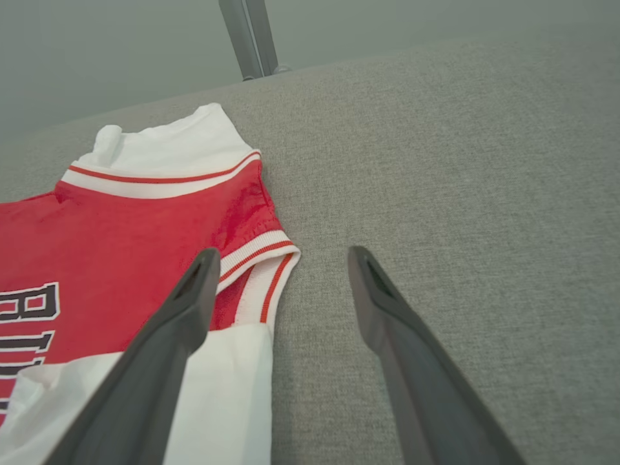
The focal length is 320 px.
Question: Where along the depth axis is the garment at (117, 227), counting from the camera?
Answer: 7.8 in.

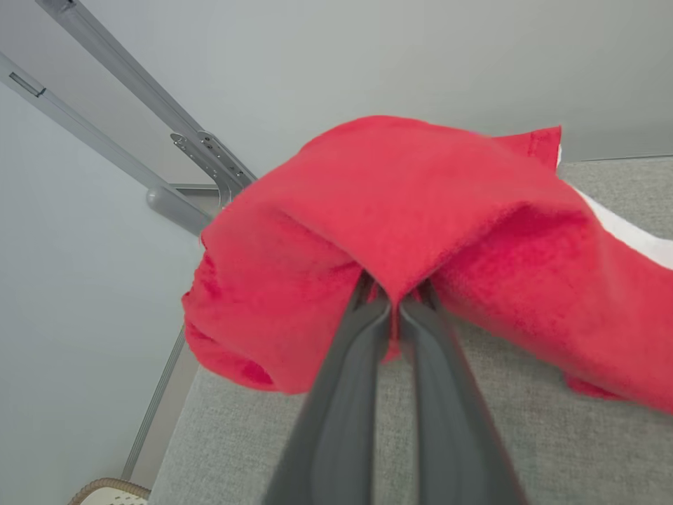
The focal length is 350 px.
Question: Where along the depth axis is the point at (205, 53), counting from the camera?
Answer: 18.9 in.

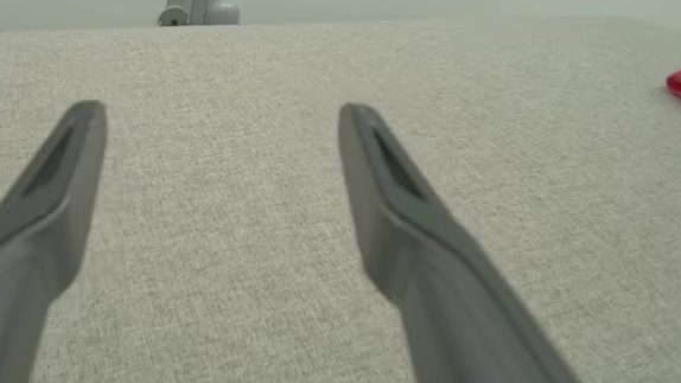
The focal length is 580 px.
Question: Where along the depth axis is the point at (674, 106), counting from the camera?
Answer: 16.9 in.

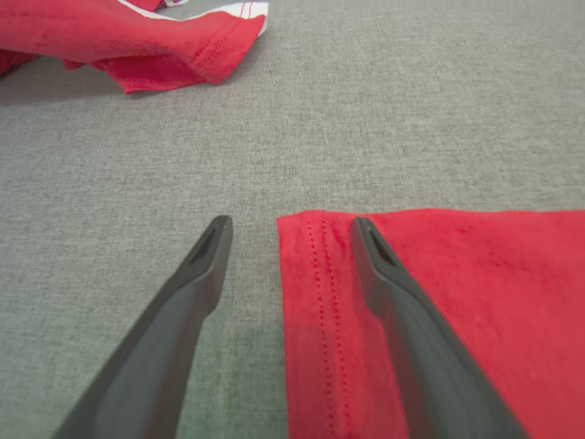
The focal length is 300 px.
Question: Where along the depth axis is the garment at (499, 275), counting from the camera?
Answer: 4.2 in.

